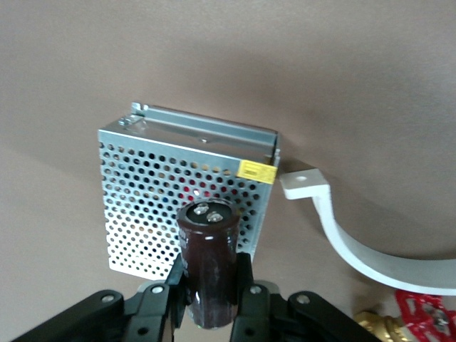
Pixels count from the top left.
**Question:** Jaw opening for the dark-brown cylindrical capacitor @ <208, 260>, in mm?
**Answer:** 25

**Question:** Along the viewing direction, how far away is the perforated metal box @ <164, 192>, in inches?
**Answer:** 6.3

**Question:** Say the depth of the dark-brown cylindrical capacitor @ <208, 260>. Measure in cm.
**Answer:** 11.9

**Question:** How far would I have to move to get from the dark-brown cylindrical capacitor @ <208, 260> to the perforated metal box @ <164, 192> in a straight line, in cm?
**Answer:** 5.7

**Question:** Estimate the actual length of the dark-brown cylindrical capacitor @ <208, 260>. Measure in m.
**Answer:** 0.063

